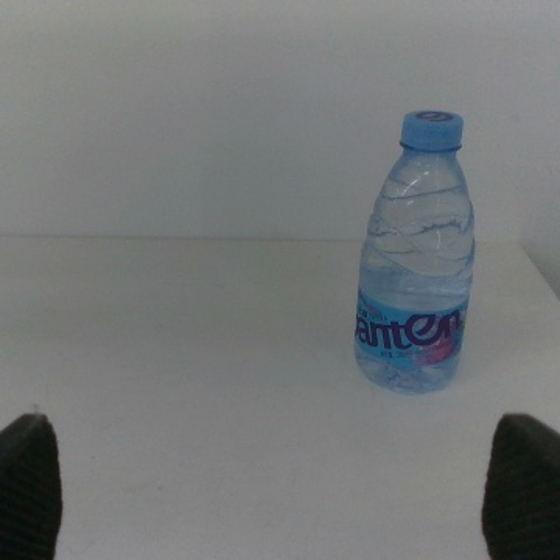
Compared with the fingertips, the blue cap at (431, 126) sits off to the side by 97 millimeters to the right.
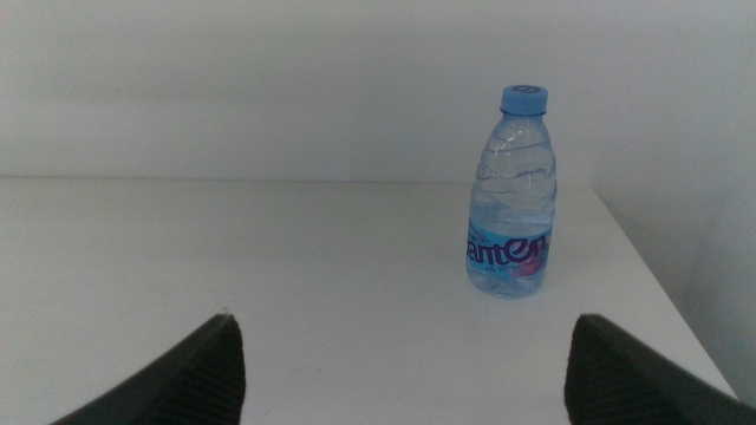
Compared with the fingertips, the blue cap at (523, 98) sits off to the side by 95 millimeters to the right.
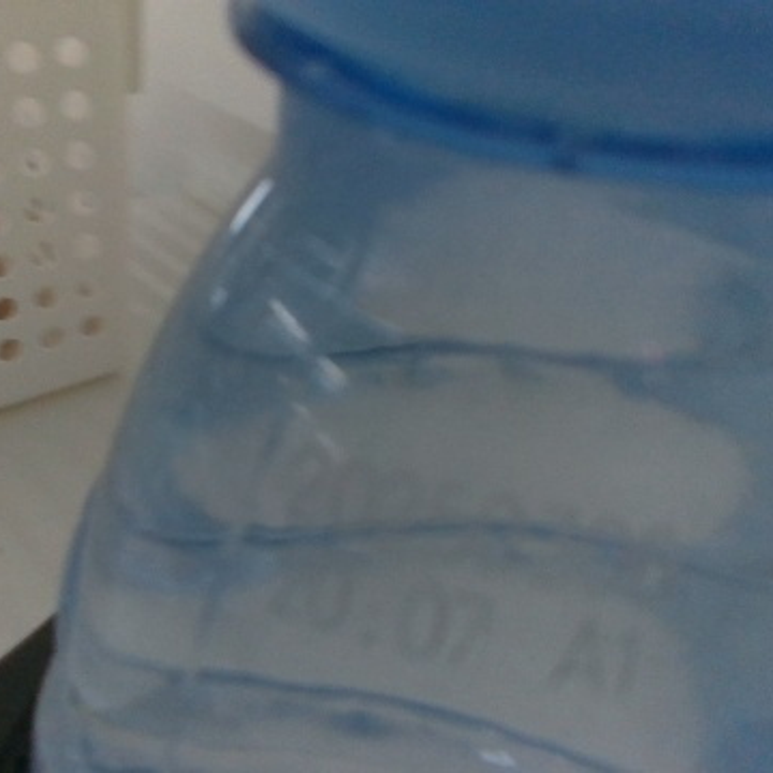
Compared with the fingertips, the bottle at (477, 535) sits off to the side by 35 millimeters to the right.
